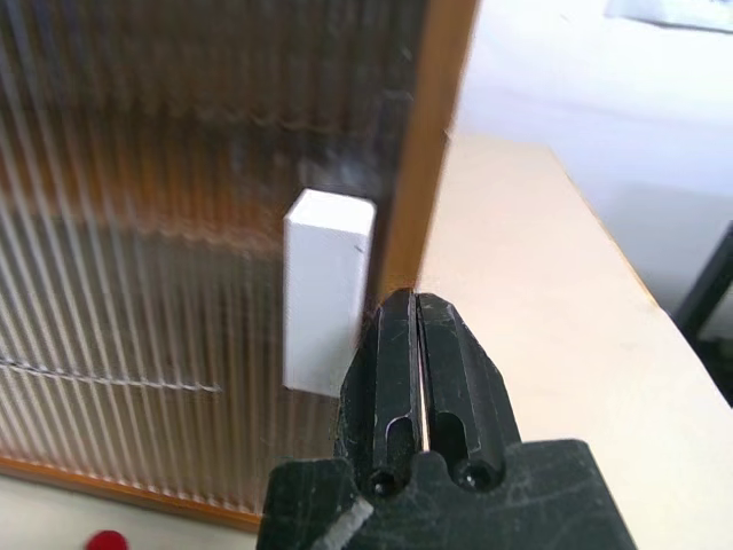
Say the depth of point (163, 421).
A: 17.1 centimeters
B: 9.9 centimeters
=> A
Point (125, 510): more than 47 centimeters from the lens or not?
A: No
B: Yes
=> A
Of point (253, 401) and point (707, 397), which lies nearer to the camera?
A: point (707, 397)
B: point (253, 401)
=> B
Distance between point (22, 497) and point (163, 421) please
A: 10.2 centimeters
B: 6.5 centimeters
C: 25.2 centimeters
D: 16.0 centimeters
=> A
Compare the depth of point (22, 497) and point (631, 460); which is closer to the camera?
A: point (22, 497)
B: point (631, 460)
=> A
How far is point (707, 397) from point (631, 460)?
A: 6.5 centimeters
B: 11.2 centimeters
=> B
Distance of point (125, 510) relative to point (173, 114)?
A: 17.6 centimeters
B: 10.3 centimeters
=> A
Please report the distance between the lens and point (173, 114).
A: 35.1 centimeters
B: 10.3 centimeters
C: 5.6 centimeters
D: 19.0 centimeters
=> B
